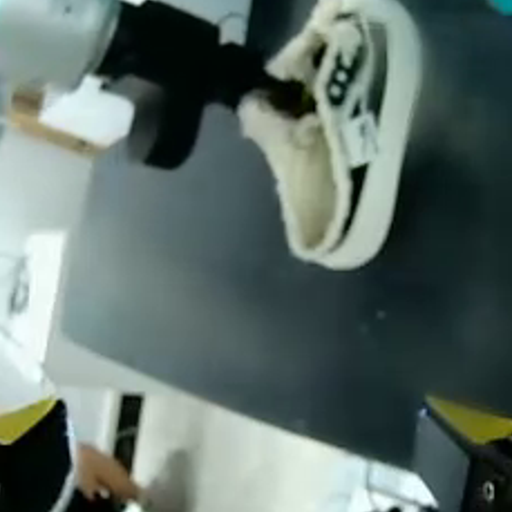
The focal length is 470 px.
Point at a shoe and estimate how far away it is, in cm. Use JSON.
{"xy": [336, 157], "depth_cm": 33.3}
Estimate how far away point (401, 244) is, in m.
0.353
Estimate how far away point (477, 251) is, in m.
0.304
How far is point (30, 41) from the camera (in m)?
0.251
